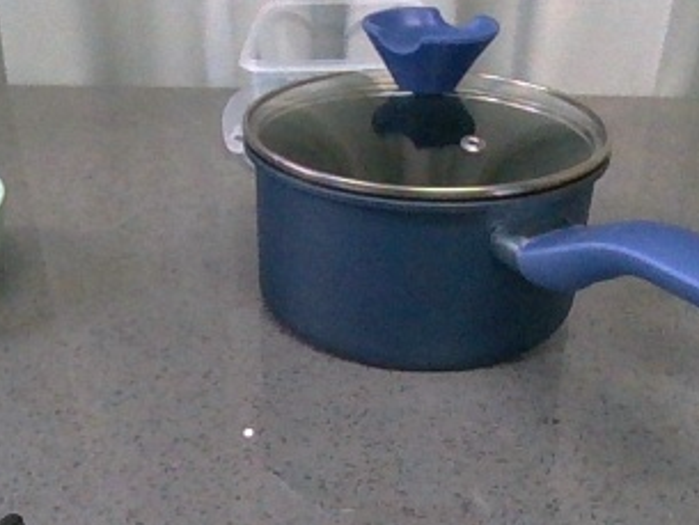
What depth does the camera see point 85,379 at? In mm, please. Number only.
404
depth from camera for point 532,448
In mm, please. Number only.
367
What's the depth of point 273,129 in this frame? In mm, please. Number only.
437
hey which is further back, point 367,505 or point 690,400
point 690,400
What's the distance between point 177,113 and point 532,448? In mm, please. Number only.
492
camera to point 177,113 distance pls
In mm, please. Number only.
762
